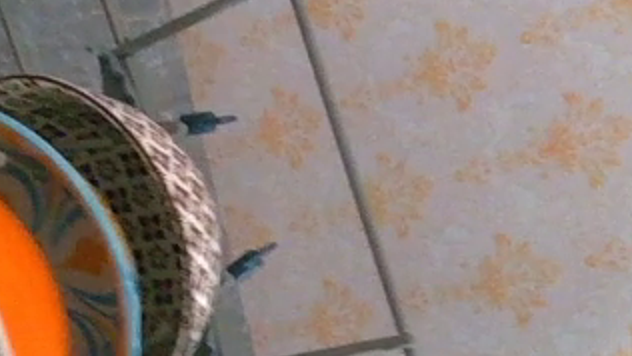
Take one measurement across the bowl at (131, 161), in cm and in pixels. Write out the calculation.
Physical span: about 9.0 cm
Edge pixels: (52, 79), (195, 345)
Apparent span = sqrt((195 - 52)^2 + (345 - 79)^2) = 302 px
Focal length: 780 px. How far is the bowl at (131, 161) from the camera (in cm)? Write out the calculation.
Distance from the camera = focal length * physical span / apparent span = 780 * 9.0 / 302 = 23.2 cm
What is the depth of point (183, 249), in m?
0.225
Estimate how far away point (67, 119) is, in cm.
23.0
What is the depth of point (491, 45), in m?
0.487
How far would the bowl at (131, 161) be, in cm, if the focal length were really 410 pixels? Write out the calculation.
Distance from the camera = focal length * physical span / apparent span = 410 * 9.0 / 302 = 12.2 cm
